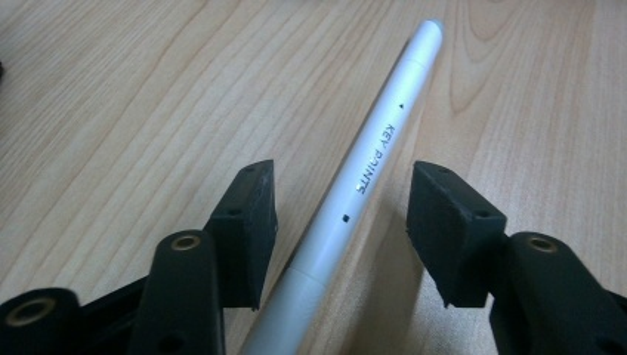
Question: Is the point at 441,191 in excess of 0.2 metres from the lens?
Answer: No

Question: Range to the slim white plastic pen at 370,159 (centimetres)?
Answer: 11.5 centimetres

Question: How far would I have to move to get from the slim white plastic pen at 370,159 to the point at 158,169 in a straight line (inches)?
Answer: 3.0 inches

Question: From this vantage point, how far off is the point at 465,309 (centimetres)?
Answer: 9.7 centimetres

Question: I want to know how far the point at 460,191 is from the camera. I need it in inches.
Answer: 3.0 inches

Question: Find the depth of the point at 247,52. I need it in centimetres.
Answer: 14.2 centimetres

